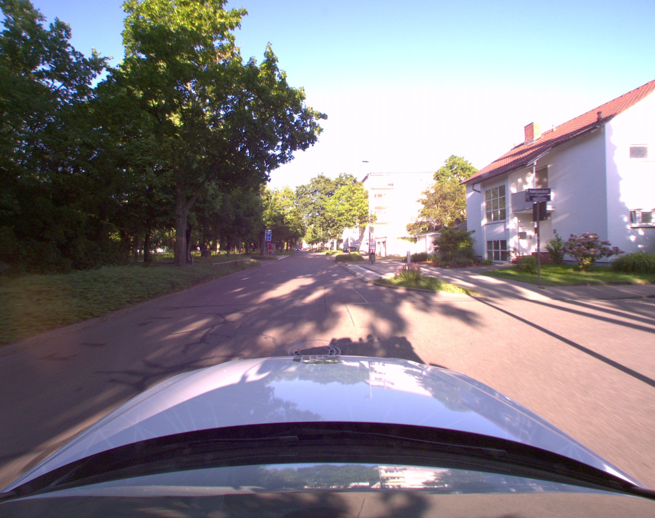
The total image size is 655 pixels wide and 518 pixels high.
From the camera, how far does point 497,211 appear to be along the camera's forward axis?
19833mm

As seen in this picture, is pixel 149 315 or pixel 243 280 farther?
pixel 243 280

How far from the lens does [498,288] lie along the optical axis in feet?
32.7

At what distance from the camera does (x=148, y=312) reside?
7.08m

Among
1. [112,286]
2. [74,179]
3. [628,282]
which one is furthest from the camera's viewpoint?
[74,179]

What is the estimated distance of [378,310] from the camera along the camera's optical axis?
7068 millimetres

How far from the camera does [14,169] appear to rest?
34.9 ft

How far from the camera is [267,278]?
1429cm

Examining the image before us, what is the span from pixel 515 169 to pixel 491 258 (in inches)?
227

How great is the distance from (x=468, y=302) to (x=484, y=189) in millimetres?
14711

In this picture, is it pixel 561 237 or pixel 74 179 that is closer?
pixel 74 179

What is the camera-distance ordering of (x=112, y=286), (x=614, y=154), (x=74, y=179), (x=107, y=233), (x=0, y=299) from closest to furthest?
(x=0, y=299) → (x=112, y=286) → (x=74, y=179) → (x=614, y=154) → (x=107, y=233)

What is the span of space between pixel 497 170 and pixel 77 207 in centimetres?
2282

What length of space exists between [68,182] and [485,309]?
55.2 ft

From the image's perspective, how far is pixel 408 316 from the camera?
6404 mm

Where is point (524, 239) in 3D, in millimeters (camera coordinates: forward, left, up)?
(17449, -11397, 1152)

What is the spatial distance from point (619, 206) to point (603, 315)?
34.8 feet

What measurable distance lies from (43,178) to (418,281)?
51.2 ft

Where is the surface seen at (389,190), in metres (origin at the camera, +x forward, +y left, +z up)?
(55.31, -11.60, 12.94)

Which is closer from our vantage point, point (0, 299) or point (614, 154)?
point (0, 299)

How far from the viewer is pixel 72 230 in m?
12.9

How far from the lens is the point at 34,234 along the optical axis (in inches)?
502

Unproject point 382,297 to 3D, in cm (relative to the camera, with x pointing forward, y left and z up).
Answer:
(883, -161, -112)
